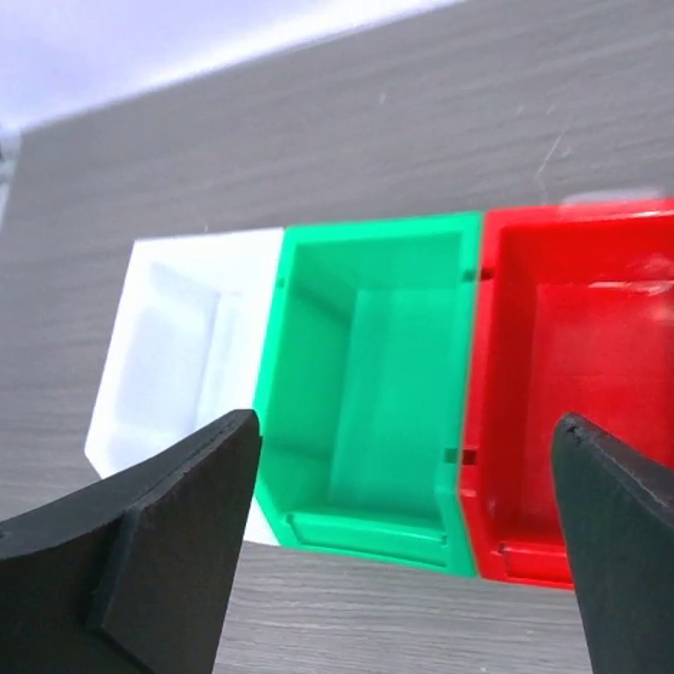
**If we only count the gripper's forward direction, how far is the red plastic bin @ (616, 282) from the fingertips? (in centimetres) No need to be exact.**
17

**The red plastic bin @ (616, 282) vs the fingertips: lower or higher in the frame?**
higher

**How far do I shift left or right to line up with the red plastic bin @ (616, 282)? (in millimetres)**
119 right

